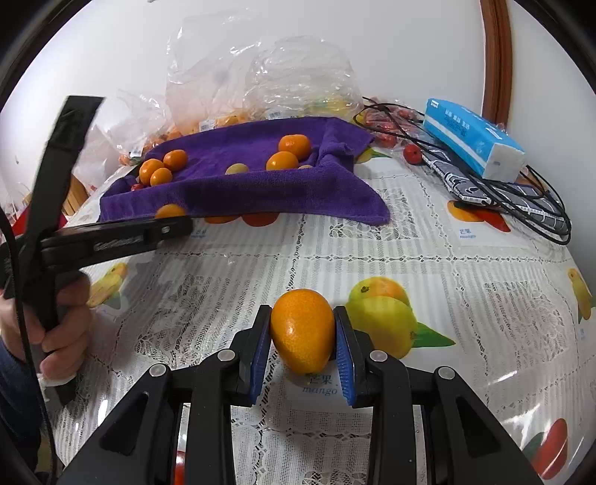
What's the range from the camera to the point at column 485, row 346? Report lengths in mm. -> roughly 100 millimeters
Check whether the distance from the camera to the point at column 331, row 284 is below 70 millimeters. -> no
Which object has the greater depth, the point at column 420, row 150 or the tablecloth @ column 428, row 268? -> the point at column 420, row 150
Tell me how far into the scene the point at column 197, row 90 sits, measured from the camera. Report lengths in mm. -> roughly 312 millimeters
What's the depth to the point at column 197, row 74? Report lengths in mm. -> roughly 237 millimeters
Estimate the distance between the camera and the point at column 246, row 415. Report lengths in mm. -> roughly 94 millimeters
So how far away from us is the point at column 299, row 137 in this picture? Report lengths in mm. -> roughly 259 millimeters
